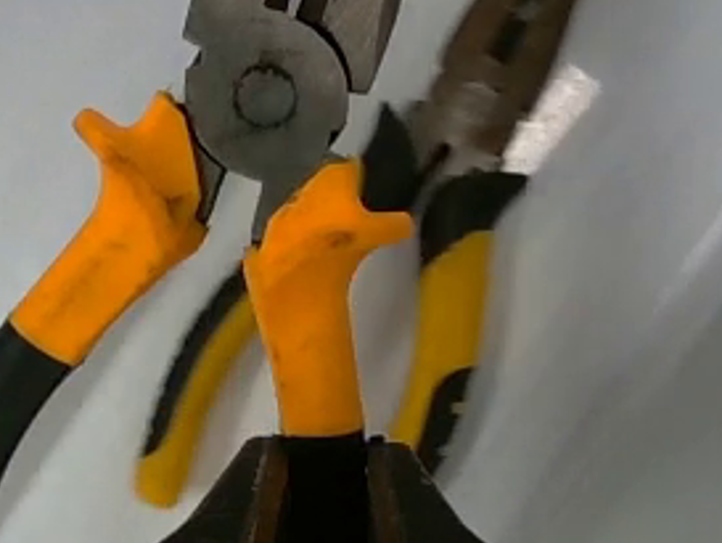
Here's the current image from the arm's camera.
Input: Depth reading at point [358, 59]? Reply in plain English.
Output: Roughly 13.5 centimeters from the viewpoint.
Input: Guess how far point [569, 266] is from the lens. Reply in plain English.
Output: The camera is 21.7 centimeters from point [569, 266].
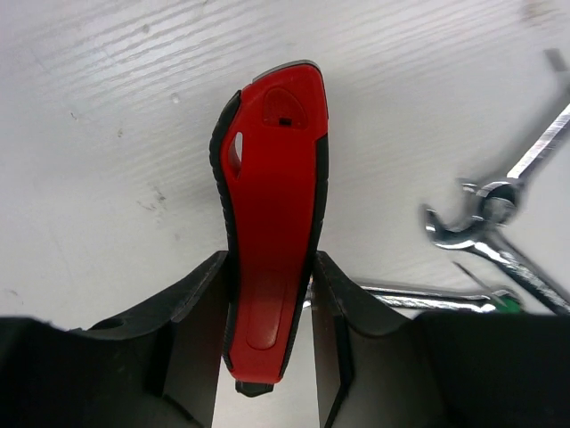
Input: Depth reading at point [93, 122]? Reply in plain English.
Output: Roughly 15.2 centimeters from the viewpoint.
Input: Guess how far point [150, 341] is from the lens. Reply in plain English.
Output: The camera is 6.0 centimeters from point [150, 341].
